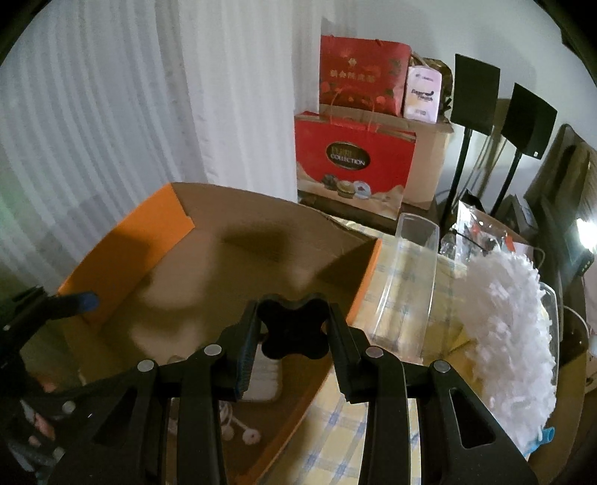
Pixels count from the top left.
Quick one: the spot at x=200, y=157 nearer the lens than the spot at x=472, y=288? no
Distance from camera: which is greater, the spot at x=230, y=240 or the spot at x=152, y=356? the spot at x=230, y=240
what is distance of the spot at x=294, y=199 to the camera 589 millimetres
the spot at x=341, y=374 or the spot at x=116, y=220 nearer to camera the spot at x=341, y=374
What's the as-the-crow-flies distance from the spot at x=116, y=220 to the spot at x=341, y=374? 489 millimetres
